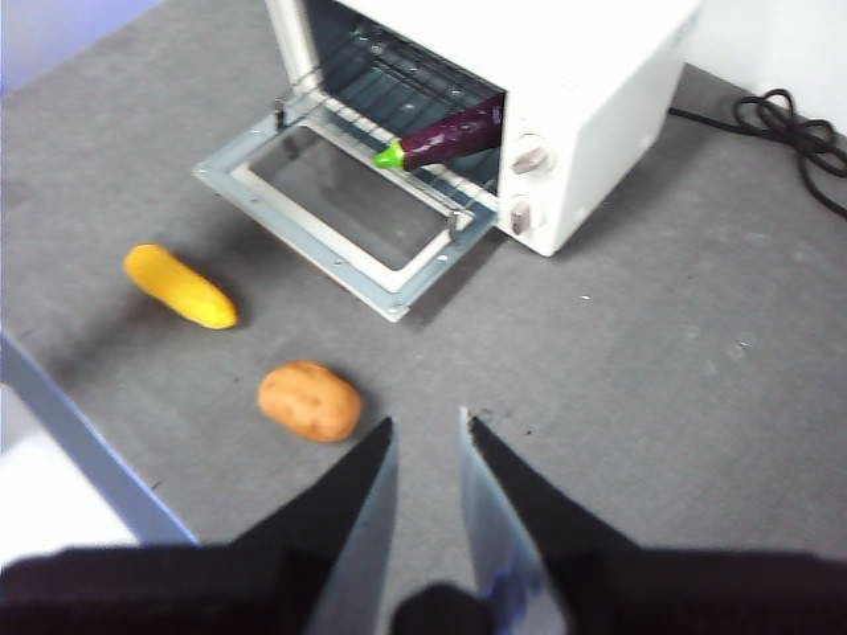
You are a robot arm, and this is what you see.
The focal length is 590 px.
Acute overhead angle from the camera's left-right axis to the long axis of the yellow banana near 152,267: 38 degrees
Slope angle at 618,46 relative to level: 2 degrees
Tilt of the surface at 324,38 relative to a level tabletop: 86 degrees
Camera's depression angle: 62 degrees
